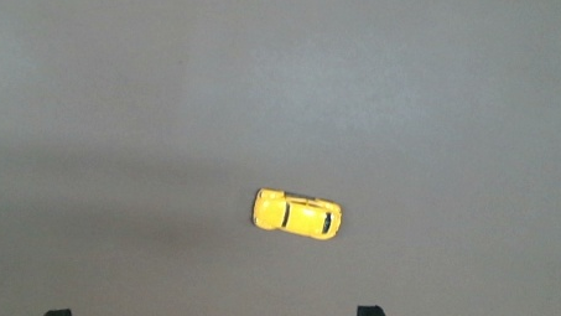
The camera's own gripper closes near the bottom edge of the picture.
Measured sideways from the fingers, the position of the yellow beetle car is 9 cm to the right.
The forward distance from the fingertips along the gripper's axis to the yellow beetle car is 40 cm.
